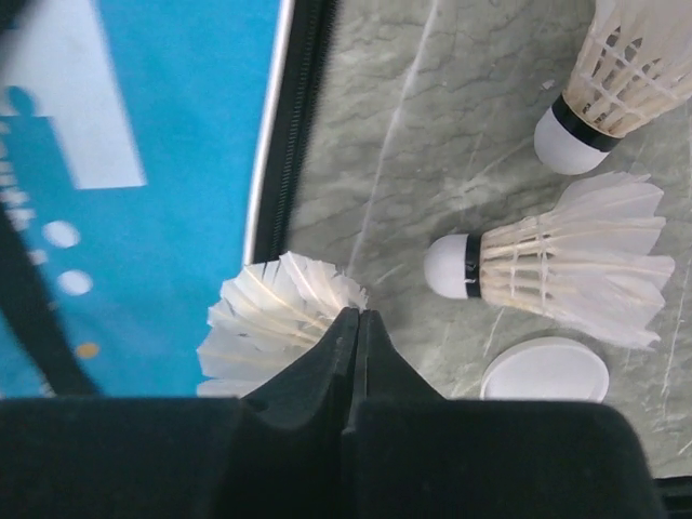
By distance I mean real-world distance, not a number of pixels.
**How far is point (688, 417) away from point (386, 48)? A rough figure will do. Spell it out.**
Twenty-six centimetres

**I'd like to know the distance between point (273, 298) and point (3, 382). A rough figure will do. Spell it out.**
Sixteen centimetres

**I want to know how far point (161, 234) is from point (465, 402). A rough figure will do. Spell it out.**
Eighteen centimetres

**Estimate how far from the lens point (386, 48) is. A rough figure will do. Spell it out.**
Sixteen centimetres

